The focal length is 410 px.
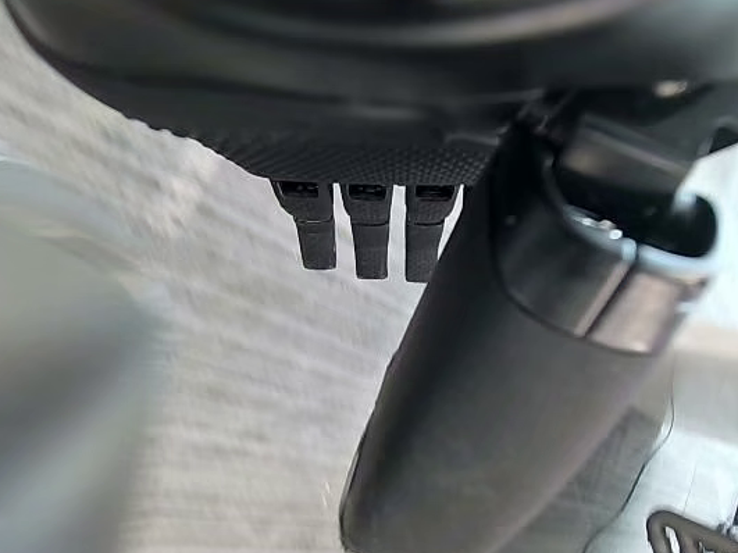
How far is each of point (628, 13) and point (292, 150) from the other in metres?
0.05

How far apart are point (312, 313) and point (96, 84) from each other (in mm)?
605

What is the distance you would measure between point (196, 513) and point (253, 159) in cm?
66.4

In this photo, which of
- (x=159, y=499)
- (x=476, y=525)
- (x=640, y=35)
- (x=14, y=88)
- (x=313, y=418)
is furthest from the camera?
(x=313, y=418)

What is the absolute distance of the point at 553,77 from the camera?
0.147ft

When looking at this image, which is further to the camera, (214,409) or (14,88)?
(214,409)

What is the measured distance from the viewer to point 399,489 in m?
0.06

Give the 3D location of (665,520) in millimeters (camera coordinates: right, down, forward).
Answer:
(618, 509, 790)

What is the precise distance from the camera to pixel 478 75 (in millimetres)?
46

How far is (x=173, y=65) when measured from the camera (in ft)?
0.17

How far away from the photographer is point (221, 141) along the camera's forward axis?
0.07 metres

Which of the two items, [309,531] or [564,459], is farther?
[309,531]

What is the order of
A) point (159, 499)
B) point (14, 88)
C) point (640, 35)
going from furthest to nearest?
point (159, 499), point (14, 88), point (640, 35)

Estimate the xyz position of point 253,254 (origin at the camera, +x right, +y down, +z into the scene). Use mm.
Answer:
(-159, -29, 601)

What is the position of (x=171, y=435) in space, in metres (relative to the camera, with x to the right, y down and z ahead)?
(-0.258, 0.211, 0.563)

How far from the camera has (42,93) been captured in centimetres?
47.4

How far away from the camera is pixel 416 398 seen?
0.06 metres

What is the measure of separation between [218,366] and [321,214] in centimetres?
51.4

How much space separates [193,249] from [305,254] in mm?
445

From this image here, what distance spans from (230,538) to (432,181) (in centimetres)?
71.4

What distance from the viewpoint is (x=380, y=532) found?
70 mm

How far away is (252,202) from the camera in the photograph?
0.59 m

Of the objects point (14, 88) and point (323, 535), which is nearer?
point (14, 88)
